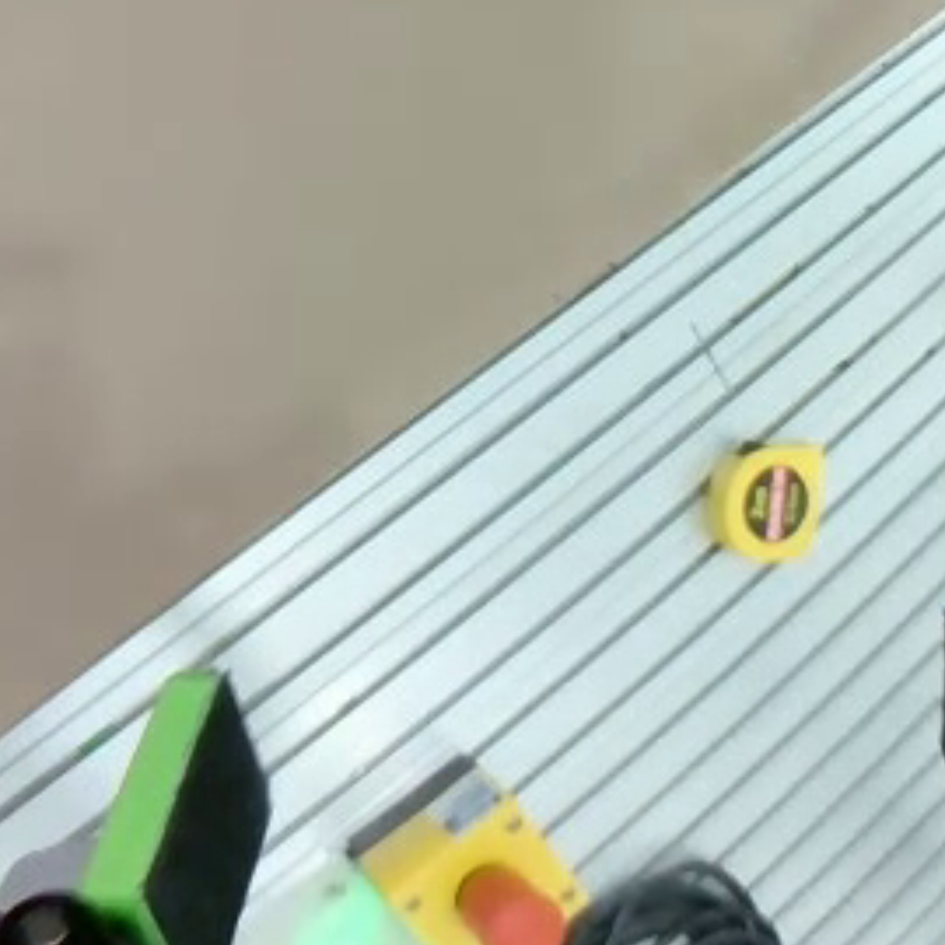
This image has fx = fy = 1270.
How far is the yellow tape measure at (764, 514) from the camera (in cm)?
64.0
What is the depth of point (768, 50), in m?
0.483
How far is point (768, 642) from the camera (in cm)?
65.9
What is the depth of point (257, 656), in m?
0.537
